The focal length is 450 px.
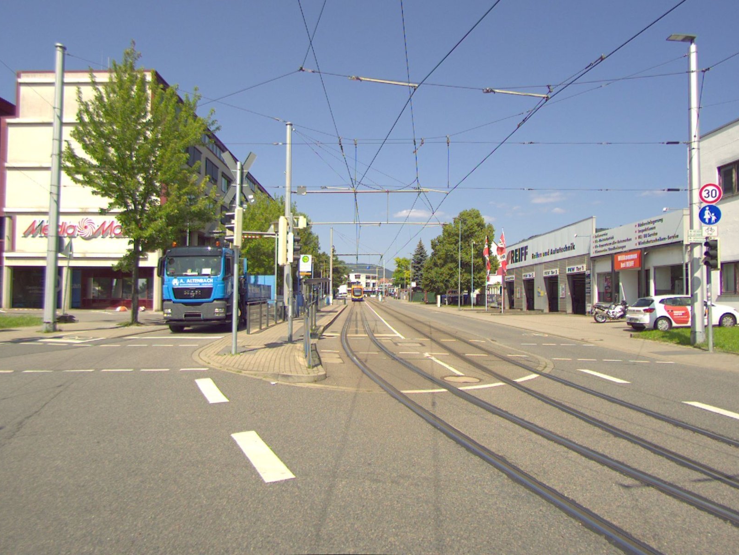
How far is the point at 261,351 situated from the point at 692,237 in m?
14.1

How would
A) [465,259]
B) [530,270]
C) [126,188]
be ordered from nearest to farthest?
[126,188], [530,270], [465,259]

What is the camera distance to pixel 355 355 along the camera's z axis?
35.3 feet

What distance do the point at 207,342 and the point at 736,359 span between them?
13292 millimetres

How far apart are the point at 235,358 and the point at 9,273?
37.3 metres

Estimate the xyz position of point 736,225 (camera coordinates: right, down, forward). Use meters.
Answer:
(15.91, -2.18, 20.69)

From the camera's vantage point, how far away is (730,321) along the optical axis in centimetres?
1829

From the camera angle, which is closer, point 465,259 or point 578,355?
point 578,355

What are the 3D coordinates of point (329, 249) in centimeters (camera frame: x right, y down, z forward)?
(-540, -364, 6055)

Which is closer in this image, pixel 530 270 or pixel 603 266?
pixel 603 266

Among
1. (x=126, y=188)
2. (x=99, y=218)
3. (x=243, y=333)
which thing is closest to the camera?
(x=243, y=333)

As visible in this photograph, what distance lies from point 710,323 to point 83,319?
83.2ft

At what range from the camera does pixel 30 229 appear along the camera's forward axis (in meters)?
35.2

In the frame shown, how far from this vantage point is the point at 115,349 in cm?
1034

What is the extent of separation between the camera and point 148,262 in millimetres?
35243

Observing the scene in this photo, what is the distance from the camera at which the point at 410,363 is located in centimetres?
988

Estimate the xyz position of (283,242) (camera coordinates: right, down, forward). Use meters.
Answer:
(-2.65, -1.04, 13.81)

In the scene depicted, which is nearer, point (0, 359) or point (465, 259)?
point (0, 359)

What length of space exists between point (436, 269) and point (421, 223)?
126 feet

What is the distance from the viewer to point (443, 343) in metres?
13.9

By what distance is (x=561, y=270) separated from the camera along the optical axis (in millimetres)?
37345

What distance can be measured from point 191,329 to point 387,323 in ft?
28.6

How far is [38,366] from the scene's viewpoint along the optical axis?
8.01 meters
